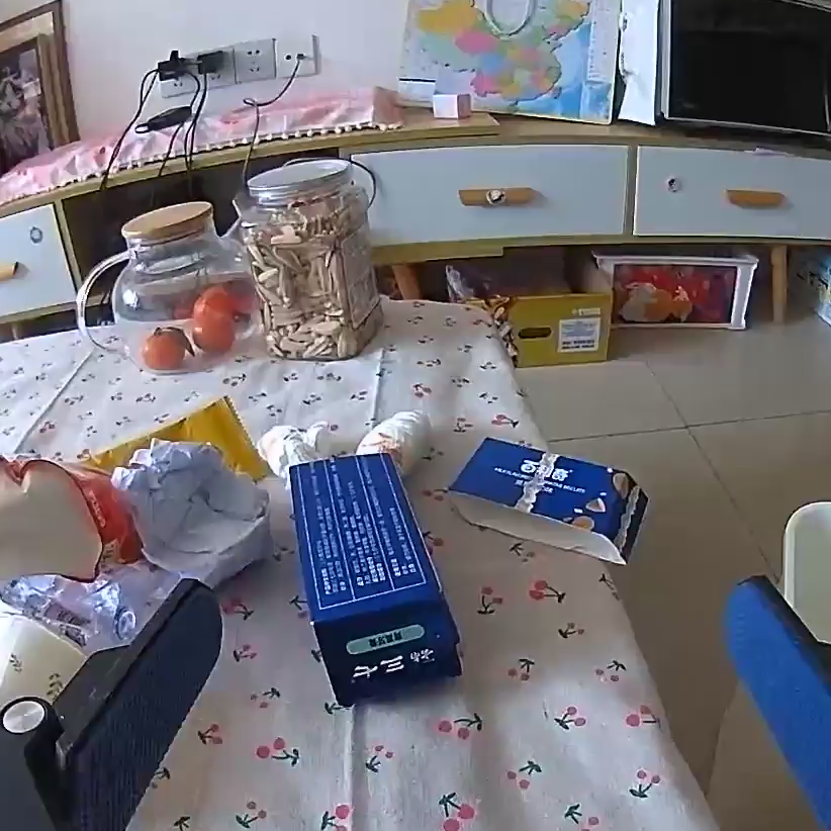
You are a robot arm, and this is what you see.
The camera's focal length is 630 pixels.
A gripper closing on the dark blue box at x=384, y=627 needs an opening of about 2.2 in.
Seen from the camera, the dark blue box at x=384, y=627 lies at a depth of 9.5 in.
